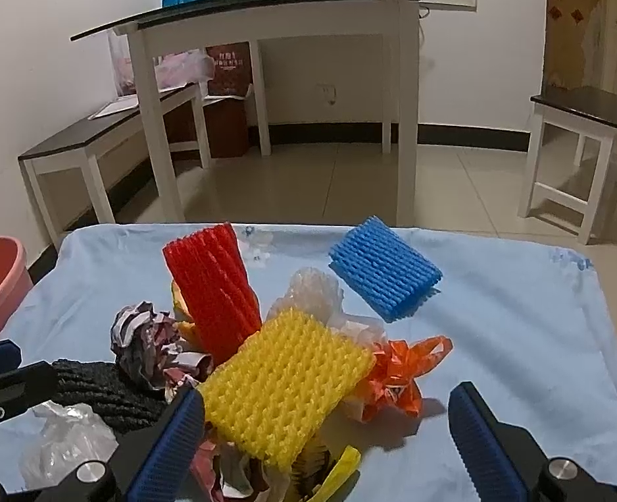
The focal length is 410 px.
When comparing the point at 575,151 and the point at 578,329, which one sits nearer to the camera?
the point at 578,329

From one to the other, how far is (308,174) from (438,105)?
78.3cm

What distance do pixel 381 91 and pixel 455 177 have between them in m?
0.603

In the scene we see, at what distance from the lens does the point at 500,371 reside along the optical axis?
228 mm

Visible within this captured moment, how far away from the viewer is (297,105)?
1.983 meters

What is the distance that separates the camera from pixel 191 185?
1.766 meters

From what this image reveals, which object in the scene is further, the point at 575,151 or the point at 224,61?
the point at 575,151

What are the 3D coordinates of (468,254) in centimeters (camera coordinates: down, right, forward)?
(0.2, 13.5, 32.4)

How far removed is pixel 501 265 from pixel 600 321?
0.097 meters

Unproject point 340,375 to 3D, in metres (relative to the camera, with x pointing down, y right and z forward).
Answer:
(0.058, 0.015, 0.182)

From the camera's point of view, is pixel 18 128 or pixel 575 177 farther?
pixel 575 177

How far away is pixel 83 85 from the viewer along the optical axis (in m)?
1.334

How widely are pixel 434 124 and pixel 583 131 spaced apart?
3.176ft

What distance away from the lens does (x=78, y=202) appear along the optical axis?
54.73 inches

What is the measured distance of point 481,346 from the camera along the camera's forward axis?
0.812 ft

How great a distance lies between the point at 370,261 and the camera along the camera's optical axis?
12.51 inches

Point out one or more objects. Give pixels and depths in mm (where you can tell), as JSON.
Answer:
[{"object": "yellow foam fruit net", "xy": [286, 389]}, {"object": "blue foam fruit net", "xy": [385, 270]}, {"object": "torn orange plastic bag", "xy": [398, 375], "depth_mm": 200}]

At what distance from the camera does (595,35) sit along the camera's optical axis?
2324 mm
